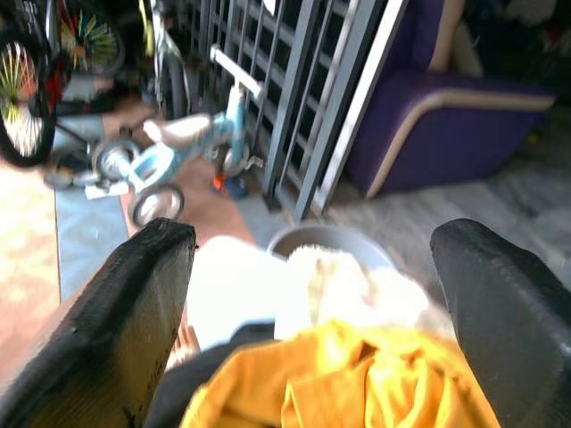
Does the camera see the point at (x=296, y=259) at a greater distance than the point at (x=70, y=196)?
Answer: Nope.
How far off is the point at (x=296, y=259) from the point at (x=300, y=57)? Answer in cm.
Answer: Around 94.2 centimetres.
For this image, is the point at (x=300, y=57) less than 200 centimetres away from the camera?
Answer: Yep.
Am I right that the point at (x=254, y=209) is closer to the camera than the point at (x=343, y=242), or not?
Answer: Nope.
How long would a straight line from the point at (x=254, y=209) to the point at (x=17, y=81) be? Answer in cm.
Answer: Approximately 84.3 centimetres.
